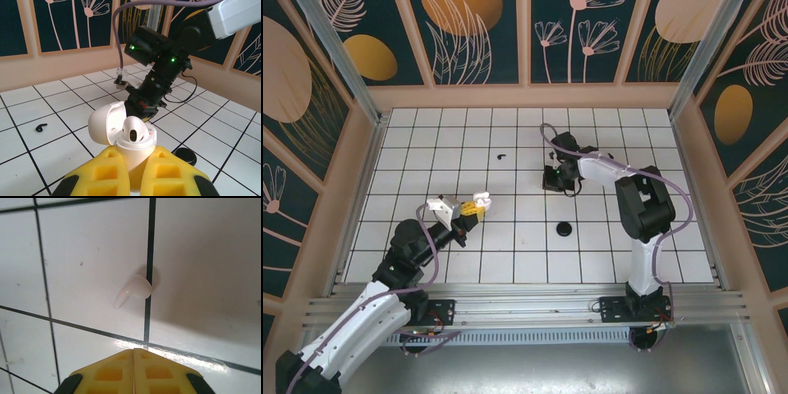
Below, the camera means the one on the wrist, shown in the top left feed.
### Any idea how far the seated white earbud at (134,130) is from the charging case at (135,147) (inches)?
Somewhere around 0.3 in.

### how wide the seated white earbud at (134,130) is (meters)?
It measures about 0.013 m.

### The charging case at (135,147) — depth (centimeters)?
It's 8.0 cm away.

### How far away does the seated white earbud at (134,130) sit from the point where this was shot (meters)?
It's roughly 0.082 m from the lens.

